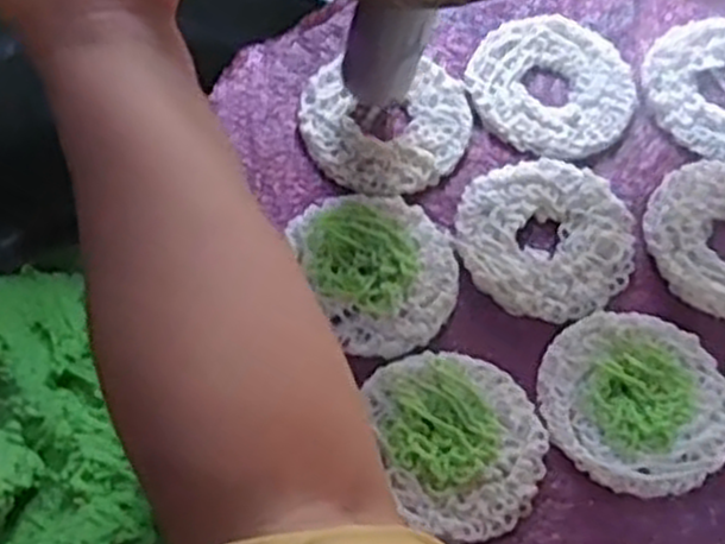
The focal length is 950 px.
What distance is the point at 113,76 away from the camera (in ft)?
1.04

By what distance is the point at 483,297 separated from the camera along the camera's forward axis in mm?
427

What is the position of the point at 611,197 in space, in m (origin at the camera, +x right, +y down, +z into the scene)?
(0.115, -0.034, 0.447)

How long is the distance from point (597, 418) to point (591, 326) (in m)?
0.04

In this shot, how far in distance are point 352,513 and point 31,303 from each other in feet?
1.19

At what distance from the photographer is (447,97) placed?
468 mm

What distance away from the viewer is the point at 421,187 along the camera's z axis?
0.45m

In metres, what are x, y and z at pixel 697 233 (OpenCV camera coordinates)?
(0.152, -0.017, 0.440)

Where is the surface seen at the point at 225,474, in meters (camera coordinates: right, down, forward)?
(-0.037, 0.054, 0.250)

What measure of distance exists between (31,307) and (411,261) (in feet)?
0.85

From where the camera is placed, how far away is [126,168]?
0.982 ft

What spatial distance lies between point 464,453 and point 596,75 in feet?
0.69

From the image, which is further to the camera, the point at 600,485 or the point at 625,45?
the point at 625,45

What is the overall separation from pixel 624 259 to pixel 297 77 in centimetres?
18.1

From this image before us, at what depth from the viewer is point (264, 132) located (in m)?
0.46

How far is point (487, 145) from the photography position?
467 mm

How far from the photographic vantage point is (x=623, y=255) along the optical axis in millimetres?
435

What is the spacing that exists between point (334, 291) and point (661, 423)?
0.15 meters

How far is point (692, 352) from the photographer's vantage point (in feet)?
1.36
